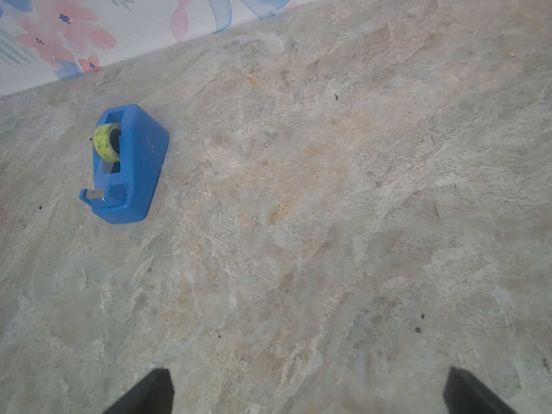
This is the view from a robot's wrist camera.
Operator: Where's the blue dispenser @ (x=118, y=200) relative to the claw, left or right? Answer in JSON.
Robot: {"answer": "left"}
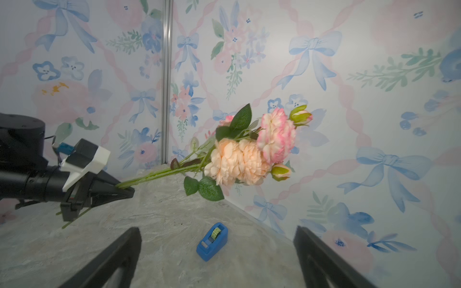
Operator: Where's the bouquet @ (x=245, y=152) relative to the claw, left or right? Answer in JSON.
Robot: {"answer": "right"}
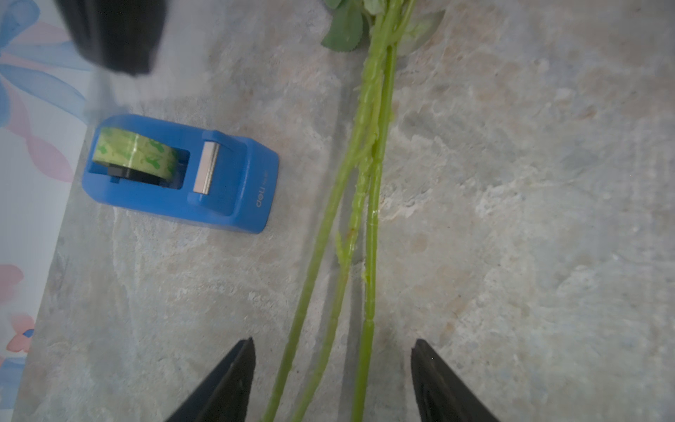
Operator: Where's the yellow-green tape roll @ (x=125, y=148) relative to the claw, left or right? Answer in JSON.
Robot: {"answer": "left"}
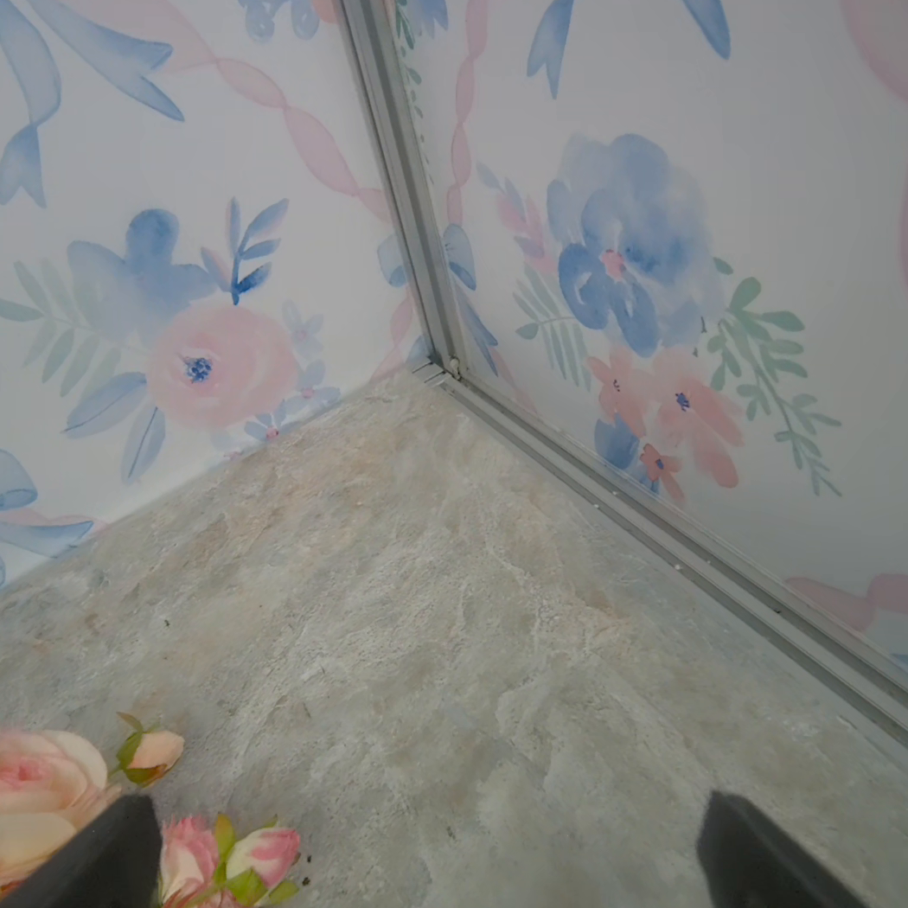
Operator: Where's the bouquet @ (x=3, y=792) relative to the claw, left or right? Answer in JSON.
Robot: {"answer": "left"}
